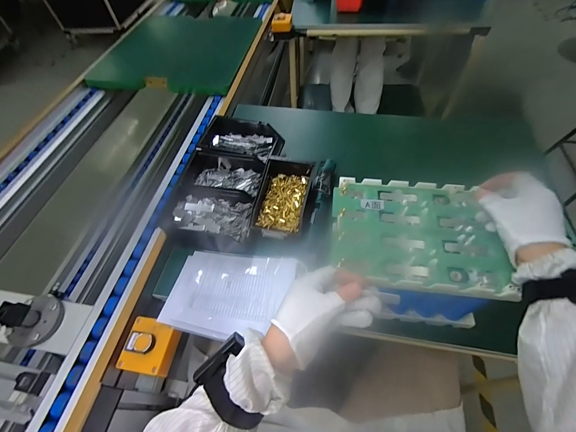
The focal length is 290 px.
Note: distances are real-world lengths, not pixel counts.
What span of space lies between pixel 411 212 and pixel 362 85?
1363 mm

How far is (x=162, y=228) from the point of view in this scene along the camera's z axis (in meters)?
0.57

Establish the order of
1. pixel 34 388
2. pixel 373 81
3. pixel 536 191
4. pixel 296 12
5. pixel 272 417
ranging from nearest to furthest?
pixel 536 191
pixel 272 417
pixel 34 388
pixel 296 12
pixel 373 81

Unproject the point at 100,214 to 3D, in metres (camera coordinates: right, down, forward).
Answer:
(-0.686, -0.006, 1.046)

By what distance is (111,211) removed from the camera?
1.07m

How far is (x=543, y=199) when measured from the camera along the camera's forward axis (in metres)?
0.33

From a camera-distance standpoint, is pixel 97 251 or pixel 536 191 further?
pixel 97 251

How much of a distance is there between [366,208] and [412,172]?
1.57m

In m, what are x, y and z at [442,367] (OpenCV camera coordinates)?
(0.274, 0.268, 0.506)

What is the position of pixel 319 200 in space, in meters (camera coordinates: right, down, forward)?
(0.066, -0.032, 0.600)

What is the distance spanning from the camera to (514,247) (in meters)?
0.33

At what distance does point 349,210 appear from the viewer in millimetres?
446

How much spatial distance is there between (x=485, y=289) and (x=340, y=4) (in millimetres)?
1265

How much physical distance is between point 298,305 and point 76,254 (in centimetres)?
97.1

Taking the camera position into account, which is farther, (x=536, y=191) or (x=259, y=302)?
(x=259, y=302)

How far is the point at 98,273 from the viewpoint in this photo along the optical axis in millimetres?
983

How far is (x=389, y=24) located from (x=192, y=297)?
1346 millimetres

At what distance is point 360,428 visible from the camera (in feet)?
1.32

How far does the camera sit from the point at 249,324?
488 mm

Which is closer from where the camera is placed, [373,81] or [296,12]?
[296,12]

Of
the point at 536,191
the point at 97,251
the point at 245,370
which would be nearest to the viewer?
the point at 245,370

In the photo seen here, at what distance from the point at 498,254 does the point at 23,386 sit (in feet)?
2.67

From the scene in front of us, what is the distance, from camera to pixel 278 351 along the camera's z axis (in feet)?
0.99
